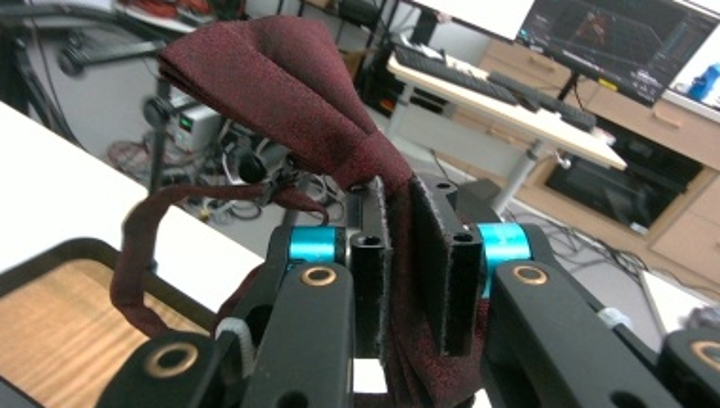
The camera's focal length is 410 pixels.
* **the surface at <252, 335> observed depth (metres):** 0.07
* **farthest of the surface at <439, 155> and the surface at <594, 16>:** surface at <439, 155>
* **nearer the camera, the surface at <643, 155> or the surface at <361, 119>:** surface at <361, 119>
* **the surface at <686, 216> distance from viewpoint (metres):** 2.06
* **camera depth of the surface at <564, 118> (metres):** 1.44
